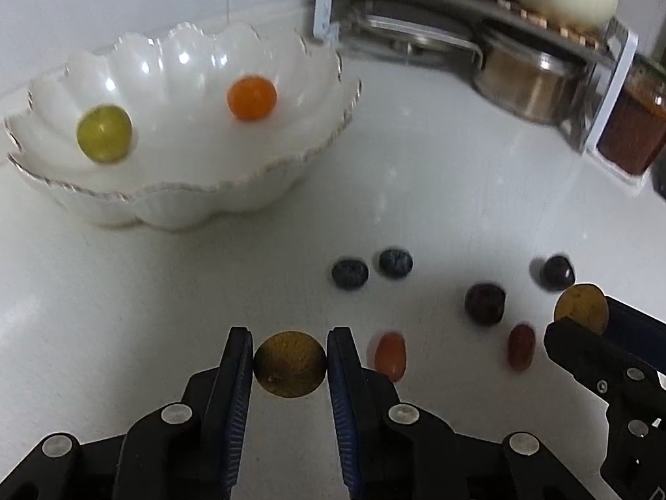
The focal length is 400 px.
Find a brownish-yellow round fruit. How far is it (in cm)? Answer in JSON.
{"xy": [291, 366], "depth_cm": 11.3}
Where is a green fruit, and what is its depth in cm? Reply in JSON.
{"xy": [103, 133], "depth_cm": 28.5}
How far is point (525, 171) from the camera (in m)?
0.35
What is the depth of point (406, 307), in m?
0.24
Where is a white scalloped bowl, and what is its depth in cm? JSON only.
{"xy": [190, 199], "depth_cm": 21.0}
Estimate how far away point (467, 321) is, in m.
0.23
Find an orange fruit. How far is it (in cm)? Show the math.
Location: (252, 98)
Edges: (226, 99), (277, 99)
Size in pixels = 277 - 226 = 51 px
Actual size ~ 4.6 cm
Distance = focal length * actual size / size in pixels = 400 * 4.6 / 51 = 36.1 cm
